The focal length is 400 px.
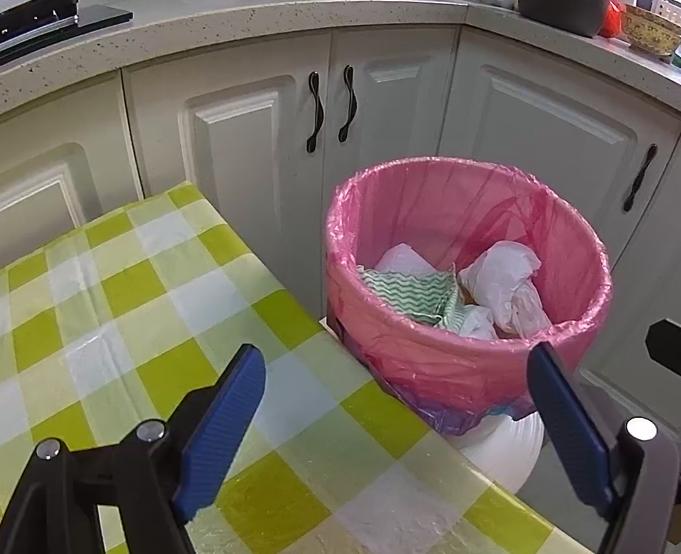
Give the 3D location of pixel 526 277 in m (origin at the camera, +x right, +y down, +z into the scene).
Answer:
(0.170, 0.002, 0.341)

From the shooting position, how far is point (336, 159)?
0.654 meters

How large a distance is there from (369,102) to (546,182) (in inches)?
13.86

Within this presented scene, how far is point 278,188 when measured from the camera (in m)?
0.606

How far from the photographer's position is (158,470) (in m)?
0.073

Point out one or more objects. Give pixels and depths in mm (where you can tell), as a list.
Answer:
- crumpled white bag [504,284]: 346 mm
- green wavy cloth [412,293]: 371 mm
- pink liner [527,358]

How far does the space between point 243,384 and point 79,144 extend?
0.406 meters

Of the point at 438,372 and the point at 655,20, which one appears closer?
the point at 438,372

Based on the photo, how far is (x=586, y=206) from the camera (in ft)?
1.973

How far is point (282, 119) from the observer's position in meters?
0.533

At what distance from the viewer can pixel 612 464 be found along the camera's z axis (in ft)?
0.208

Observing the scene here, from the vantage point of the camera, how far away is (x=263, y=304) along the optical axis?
335 mm

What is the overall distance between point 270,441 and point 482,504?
14.5cm

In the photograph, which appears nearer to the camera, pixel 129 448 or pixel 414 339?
pixel 129 448

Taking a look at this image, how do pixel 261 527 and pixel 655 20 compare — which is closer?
pixel 261 527

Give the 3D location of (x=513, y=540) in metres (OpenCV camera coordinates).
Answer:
(0.102, 0.172, 0.197)

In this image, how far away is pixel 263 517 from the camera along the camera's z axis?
0.696ft

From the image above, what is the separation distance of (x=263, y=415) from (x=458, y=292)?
20.7 cm
